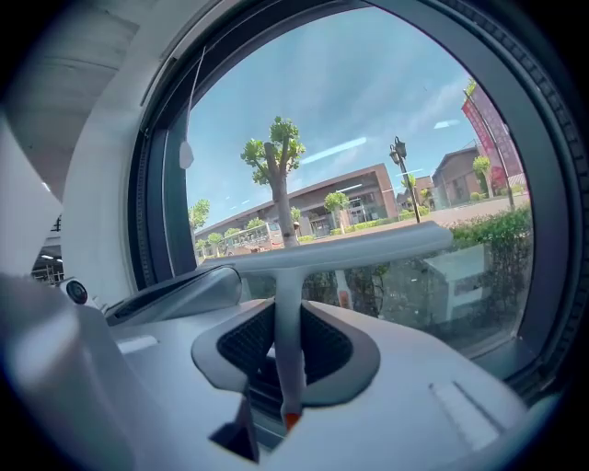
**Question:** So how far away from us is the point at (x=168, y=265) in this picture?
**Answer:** Approx. 14.5 in

